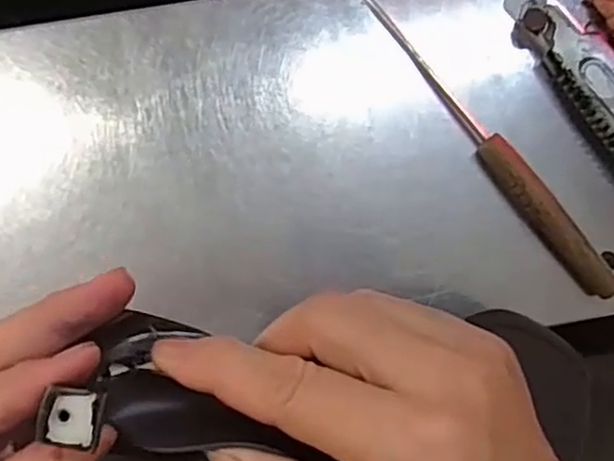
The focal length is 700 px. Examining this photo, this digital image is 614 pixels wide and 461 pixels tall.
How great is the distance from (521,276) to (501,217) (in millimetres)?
32

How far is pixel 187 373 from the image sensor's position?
0.687 feet

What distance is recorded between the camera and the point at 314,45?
36.2cm

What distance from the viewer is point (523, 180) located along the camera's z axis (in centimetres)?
34.3

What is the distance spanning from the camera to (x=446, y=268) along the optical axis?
354mm

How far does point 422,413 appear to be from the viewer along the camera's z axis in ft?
0.595

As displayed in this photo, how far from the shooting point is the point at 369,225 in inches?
14.11

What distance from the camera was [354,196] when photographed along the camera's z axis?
35.8 cm

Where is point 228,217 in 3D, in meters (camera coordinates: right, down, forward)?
(-0.039, -0.007, 0.361)

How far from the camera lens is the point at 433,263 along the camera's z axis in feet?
1.165

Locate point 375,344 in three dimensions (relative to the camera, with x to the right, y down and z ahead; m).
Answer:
(0.020, 0.033, 0.202)

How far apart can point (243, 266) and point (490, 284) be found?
126mm

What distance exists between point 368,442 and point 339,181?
19.3 centimetres

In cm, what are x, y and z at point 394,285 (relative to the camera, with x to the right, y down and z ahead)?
(4.5, 2.8, 35.7)

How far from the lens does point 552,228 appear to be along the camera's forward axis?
0.342 m

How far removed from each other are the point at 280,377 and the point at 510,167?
0.197 metres

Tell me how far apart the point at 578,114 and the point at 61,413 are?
28.1cm

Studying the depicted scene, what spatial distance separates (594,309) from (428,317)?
189 mm
